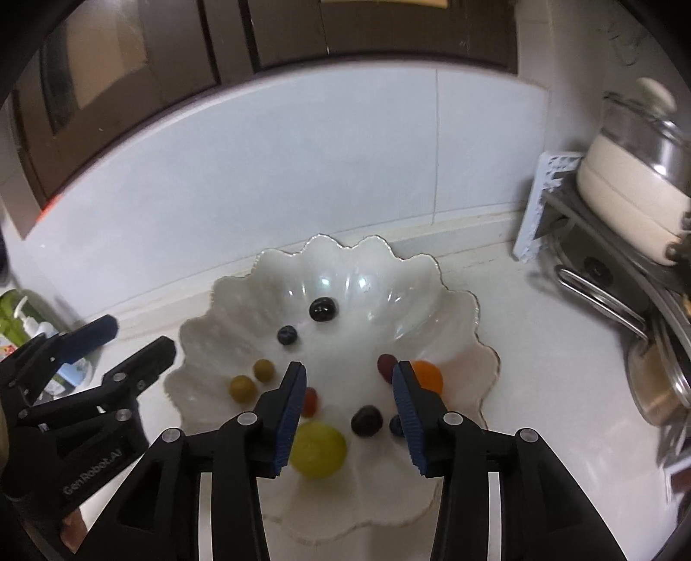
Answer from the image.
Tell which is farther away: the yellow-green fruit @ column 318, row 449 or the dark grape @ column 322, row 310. dark grape
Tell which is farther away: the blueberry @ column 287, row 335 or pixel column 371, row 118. blueberry @ column 287, row 335
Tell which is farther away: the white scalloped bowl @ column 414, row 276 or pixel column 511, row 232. pixel column 511, row 232
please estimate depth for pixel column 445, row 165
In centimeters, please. 27.3
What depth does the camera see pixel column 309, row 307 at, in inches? 11.4
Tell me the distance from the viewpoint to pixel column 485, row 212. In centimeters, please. 33.4
